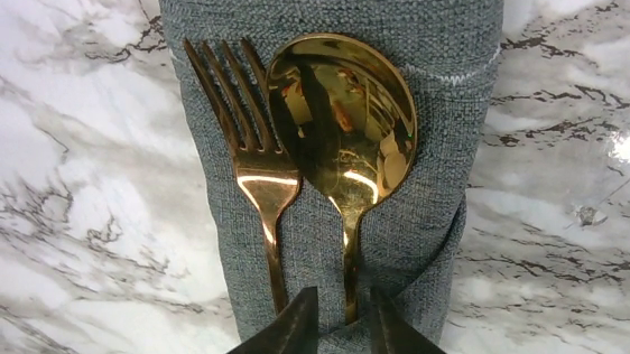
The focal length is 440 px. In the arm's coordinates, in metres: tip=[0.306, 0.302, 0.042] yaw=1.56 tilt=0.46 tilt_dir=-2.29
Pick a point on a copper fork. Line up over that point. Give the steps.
Copper fork: at (267, 176)
Going straight down, the gripper lands at: (349, 289)
Gap right in the image ≈ -0.027 m
Gap up in the image ≈ 0.039 m
Image right, in the arm's axes = (cos(yaw), sin(yaw)) = (cos(1.56), sin(1.56)) = (0.011, 1.000)
Image up, in the arm's axes = (-sin(yaw), cos(yaw)) = (-1.000, 0.011)
Move = gap right × image right + gap up × image up = -0.027 × (0.011, 1.000) + 0.039 × (-1.000, 0.011) = (-0.039, -0.027) m
Target = tip + move = (0.306, 0.302) + (-0.039, -0.027) = (0.267, 0.275) m
Length of the move = √((-0.039)² + (-0.027)²) = 0.047 m
Lined up before moving (within 0.02 m)? 0.047 ≥ 0.02, so no
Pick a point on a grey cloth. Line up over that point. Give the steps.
Grey cloth: at (432, 19)
Going straight down, the gripper lands at: (349, 289)
Gap right in the image ≈ 0.023 m
Gap up in the image ≈ 0.086 m
Image right, in the arm's axes = (cos(yaw), sin(yaw)) = (cos(1.56), sin(1.56)) = (0.011, 1.000)
Image up, in the arm's axes = (-sin(yaw), cos(yaw)) = (-1.000, 0.011)
Move = gap right × image right + gap up × image up = 0.023 × (0.011, 1.000) + 0.086 × (-1.000, 0.011) = (-0.086, 0.024) m
Target = tip + move = (0.306, 0.302) + (-0.086, 0.024) = (0.220, 0.326) m
Length of the move = √((-0.086)² + 0.024²) = 0.089 m
Lined up before moving (within 0.02 m)? 0.089 ≥ 0.02, so no
